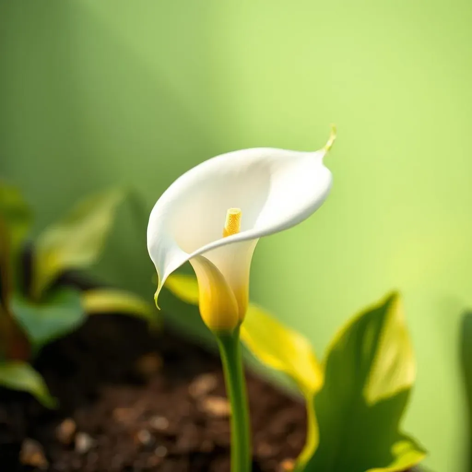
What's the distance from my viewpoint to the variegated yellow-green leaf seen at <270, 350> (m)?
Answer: 0.415 meters from the camera.
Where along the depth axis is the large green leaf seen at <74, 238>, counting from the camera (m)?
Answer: 0.540 meters from the camera.
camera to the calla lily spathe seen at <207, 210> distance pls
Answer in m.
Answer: Somewhere near 0.335 meters.
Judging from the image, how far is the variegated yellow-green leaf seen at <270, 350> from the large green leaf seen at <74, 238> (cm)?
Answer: 18.6 centimeters
